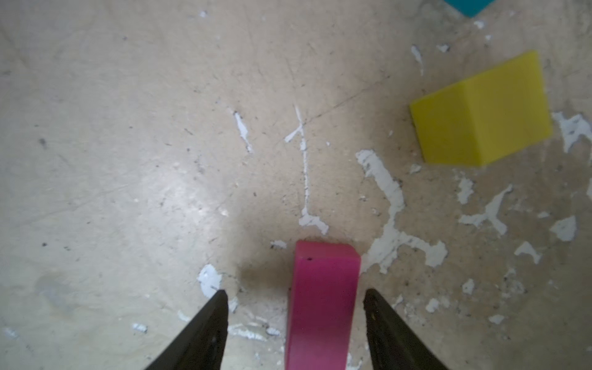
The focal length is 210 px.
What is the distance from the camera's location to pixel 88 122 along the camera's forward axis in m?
0.094

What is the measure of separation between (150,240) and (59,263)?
44 millimetres

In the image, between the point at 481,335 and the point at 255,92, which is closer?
the point at 255,92

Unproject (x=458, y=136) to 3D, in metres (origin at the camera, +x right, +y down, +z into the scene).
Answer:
(0.062, -0.017, 0.080)

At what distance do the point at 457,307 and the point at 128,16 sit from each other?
0.690ft

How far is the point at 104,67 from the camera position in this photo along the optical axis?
3.61 inches

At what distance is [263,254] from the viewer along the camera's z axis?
10.6cm

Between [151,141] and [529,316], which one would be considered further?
[529,316]

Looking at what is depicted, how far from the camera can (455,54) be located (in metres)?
0.100

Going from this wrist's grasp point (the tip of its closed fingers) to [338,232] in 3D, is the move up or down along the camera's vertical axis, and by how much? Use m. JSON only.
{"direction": "up", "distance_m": 0.028}

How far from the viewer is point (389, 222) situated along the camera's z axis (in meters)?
0.107

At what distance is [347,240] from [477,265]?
0.074 metres

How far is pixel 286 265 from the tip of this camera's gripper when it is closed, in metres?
0.017

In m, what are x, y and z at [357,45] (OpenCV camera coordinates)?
(0.029, -0.060, 0.097)

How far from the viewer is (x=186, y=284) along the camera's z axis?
0.105m

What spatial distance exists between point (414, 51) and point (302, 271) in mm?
109

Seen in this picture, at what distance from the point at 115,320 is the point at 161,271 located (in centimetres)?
3.4

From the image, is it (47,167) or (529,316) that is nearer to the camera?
(47,167)

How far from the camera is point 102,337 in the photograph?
0.106 m

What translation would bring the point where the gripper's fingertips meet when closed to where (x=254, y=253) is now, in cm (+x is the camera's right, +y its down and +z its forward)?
(-2.0, -1.8, 1.1)

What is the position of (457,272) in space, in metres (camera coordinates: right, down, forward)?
(0.088, 0.045, 0.113)

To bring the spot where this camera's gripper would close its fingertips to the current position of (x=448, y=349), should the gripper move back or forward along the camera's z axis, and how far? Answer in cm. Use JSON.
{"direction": "forward", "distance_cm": 2.4}

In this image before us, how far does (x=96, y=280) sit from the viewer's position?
10.2 centimetres

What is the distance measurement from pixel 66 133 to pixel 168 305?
3.51 inches

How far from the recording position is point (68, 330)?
10.5 centimetres
